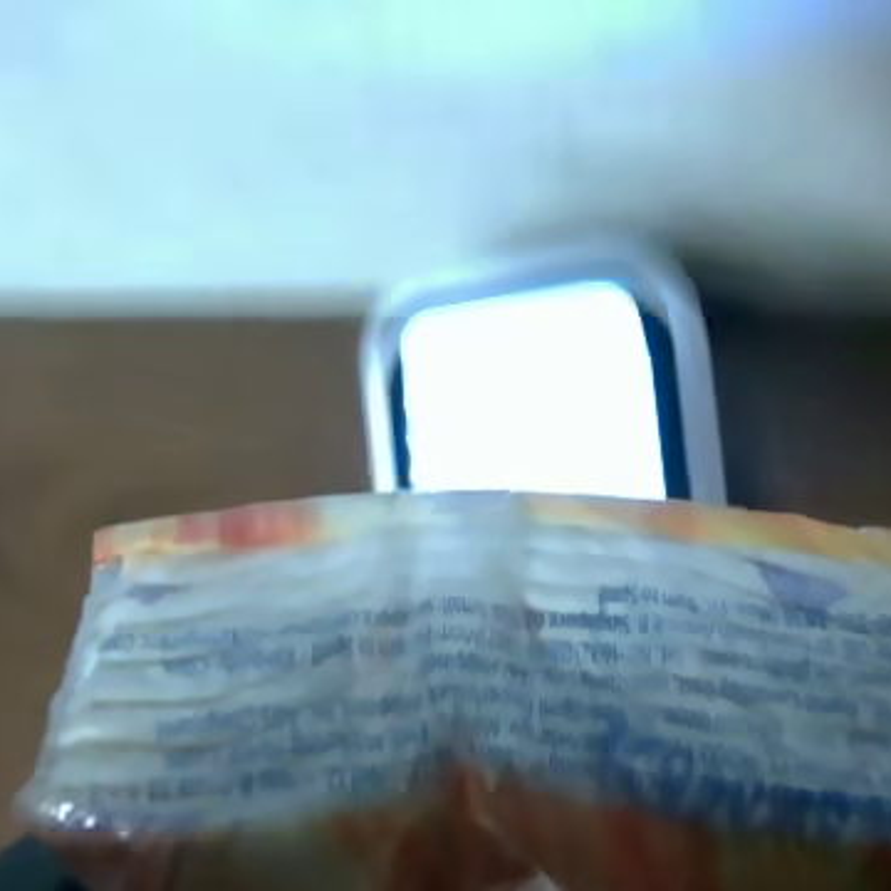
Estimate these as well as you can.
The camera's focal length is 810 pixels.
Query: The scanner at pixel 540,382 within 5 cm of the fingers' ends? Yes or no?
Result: No
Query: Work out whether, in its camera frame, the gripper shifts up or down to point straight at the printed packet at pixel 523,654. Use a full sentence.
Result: To aim directly at the printed packet at pixel 523,654, the end effector must shift, in its own camera frame, up.
